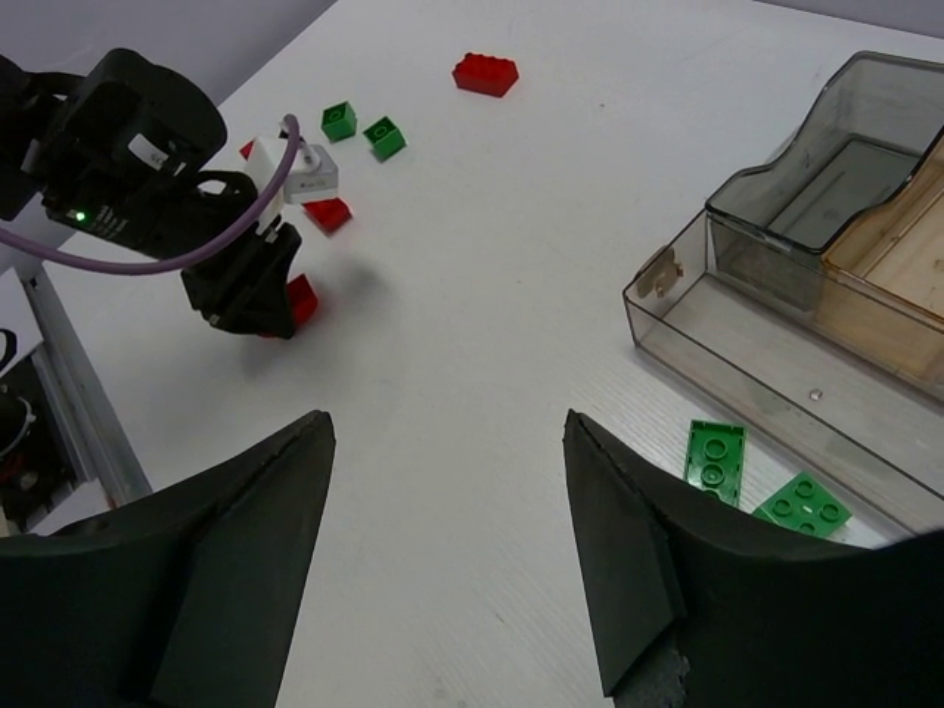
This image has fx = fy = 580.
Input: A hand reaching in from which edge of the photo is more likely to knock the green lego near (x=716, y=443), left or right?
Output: right
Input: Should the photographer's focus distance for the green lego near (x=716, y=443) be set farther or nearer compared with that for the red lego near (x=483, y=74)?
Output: nearer
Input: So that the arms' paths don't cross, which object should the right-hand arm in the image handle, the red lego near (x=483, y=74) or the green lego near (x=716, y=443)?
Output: the green lego
